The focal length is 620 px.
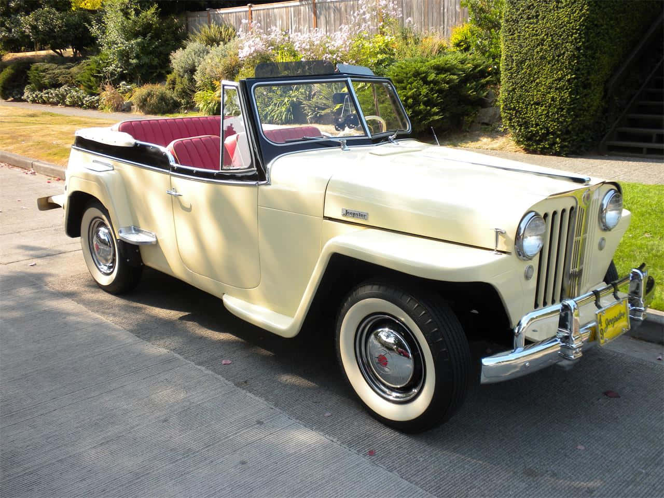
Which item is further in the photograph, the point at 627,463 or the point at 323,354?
the point at 323,354

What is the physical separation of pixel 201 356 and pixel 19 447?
49.4 inches

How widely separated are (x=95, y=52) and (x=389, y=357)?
24149 mm

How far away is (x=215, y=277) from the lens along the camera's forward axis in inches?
164

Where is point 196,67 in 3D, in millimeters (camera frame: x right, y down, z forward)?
(-3944, -5286, 17953)

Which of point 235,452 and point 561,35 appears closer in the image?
point 235,452

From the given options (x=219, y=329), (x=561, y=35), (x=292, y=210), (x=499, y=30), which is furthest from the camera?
(x=499, y=30)

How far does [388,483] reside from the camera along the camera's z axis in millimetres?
2807

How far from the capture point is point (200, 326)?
4602 millimetres

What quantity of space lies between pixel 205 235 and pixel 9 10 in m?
27.3

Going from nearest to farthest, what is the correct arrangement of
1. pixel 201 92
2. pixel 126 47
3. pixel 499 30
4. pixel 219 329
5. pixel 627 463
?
pixel 627 463
pixel 219 329
pixel 499 30
pixel 201 92
pixel 126 47

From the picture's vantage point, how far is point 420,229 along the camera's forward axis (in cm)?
311

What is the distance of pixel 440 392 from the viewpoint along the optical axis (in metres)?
2.93

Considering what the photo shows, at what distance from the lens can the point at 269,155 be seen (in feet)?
12.4

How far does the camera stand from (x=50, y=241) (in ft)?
21.9

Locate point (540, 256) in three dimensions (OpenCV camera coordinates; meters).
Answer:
(1.03, 0.04, 3.05)

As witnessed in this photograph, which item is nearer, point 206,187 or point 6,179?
point 206,187

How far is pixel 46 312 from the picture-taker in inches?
188

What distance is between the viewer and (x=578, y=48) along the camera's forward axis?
9.12 meters

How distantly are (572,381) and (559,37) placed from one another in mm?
7008

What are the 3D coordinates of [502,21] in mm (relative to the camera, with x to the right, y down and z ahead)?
(2770, -3695, 10008)

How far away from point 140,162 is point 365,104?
5.69ft

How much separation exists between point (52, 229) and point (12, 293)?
2.18 meters
